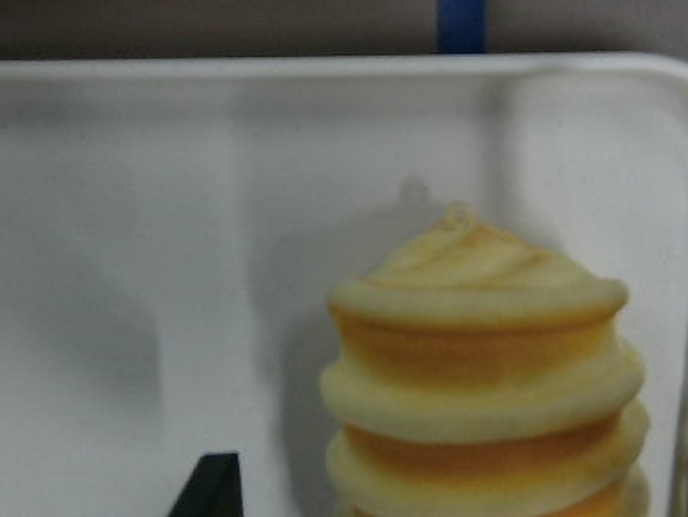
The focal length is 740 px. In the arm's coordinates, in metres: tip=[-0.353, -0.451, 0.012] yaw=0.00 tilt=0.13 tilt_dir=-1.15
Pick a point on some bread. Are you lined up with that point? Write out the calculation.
Bread: pixel (476, 422)
Where the gripper would land: (460, 465)
Error right in the picture ~ -0.001 m
Error up in the picture ~ 0.026 m
Picture right, in the arm's axes = (cos(yaw), sin(yaw)) = (cos(0.00), sin(0.00)) = (1.000, 0.000)
Picture up, in the arm's axes = (-sin(yaw), cos(yaw)) = (0.000, 1.000)
Move = error right * picture right + error up * picture up = -0.001 * (1.000, 0.000) + 0.026 * (0.000, 1.000) = (-0.001, 0.026) m
Target = tip + move = (-0.353, -0.451) + (-0.001, 0.026) = (-0.354, -0.425) m
Distance to move = sqrt((-0.001)**2 + 0.026**2) = 0.026 m
Lined up (within 0.02 m)? 0.026 >= 0.02, so no
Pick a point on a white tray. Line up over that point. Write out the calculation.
White tray: pixel (86, 218)
Where the gripper would land: (460, 465)
Error right in the picture ~ -0.078 m
Error up in the picture ~ 0.056 m
Picture right, in the arm's axes = (cos(yaw), sin(yaw)) = (cos(0.00), sin(0.00)) = (1.000, 0.000)
Picture up, in the arm's axes = (-sin(yaw), cos(yaw)) = (0.000, 1.000)
Move = error right * picture right + error up * picture up = -0.078 * (1.000, 0.000) + 0.056 * (0.000, 1.000) = (-0.078, 0.056) m
Target = tip + move = (-0.353, -0.451) + (-0.078, 0.056) = (-0.431, -0.395) m
Distance to move = sqrt((-0.078)**2 + 0.056**2) = 0.096 m
Lined up before the move (within 0.02 m)? 0.096 >= 0.02, so no
